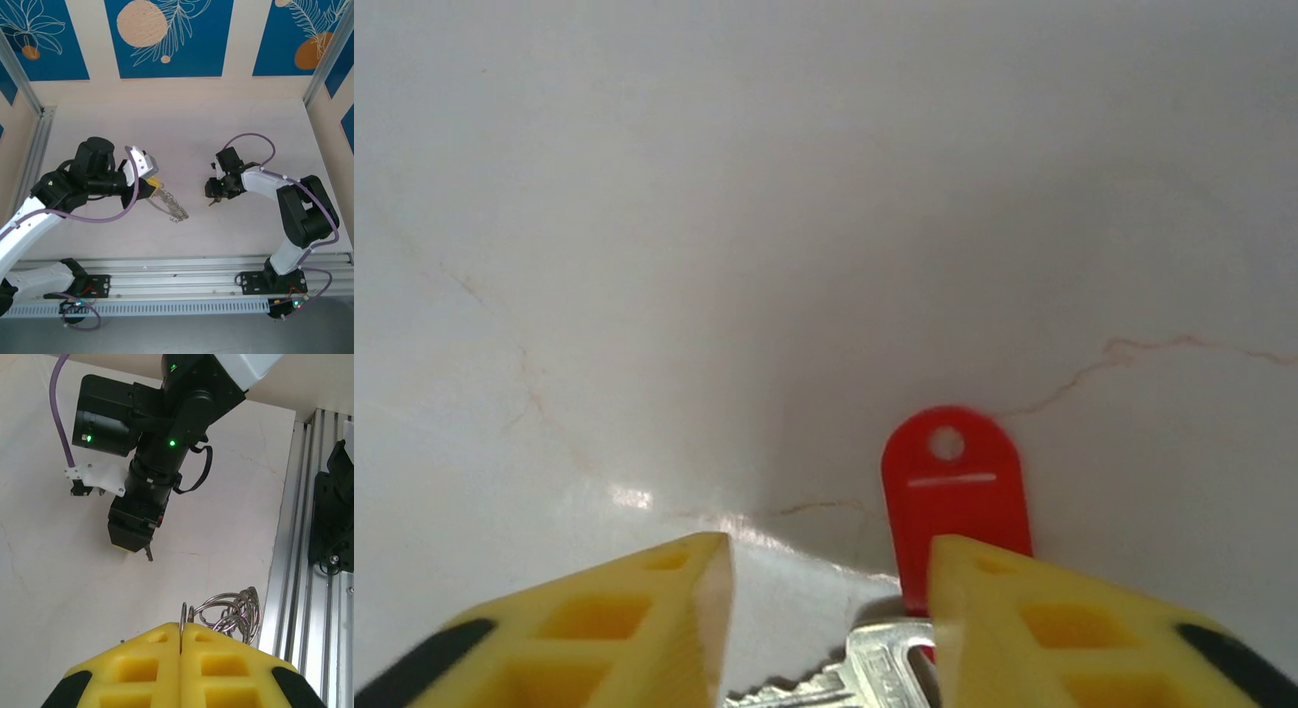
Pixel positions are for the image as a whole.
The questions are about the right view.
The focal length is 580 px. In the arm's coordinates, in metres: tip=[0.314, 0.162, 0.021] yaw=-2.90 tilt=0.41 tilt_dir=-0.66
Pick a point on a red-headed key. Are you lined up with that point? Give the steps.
Red-headed key: at (952, 494)
Spot straight below the gripper: (844, 536)
Gap right in the image ≈ 0.018 m
Gap up in the image ≈ 0.011 m
Image right, in the arm's axes = (cos(yaw), sin(yaw)) = (cos(-2.90), sin(-2.90)) = (-0.971, -0.239)
Image up, in the arm's axes = (-sin(yaw), cos(yaw)) = (0.239, -0.971)
Move = gap right · image right + gap up · image up = 0.018 · (-0.971, -0.239) + 0.011 · (0.239, -0.971) = (-0.015, -0.015) m
Goal = tip + move = (0.314, 0.162) + (-0.015, -0.015) = (0.299, 0.147) m
Length of the move = √((-0.015)² + (-0.015)²) = 0.021 m
Lined up (within 0.02 m)? 0.021 ≥ 0.02, so no
